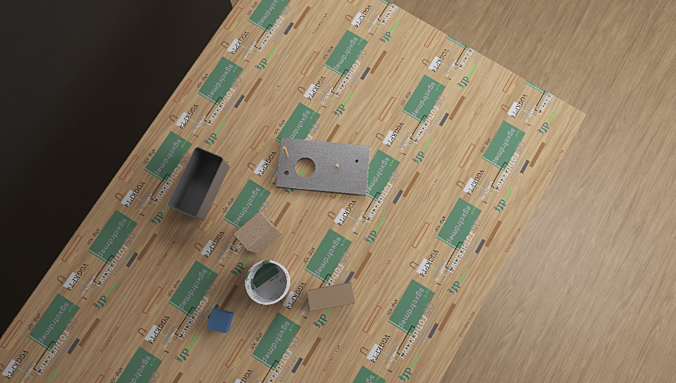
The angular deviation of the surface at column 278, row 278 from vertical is 90°.
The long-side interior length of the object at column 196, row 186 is 4 inches.
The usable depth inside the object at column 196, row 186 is 2 inches.
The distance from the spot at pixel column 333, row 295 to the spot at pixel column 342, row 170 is 8 inches.
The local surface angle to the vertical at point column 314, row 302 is 90°.
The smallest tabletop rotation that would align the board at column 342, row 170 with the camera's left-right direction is 5°.
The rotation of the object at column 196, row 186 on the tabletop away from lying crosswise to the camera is 67°.
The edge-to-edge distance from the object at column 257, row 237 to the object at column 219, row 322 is 4 inches.
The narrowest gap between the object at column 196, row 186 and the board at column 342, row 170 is 3 inches.
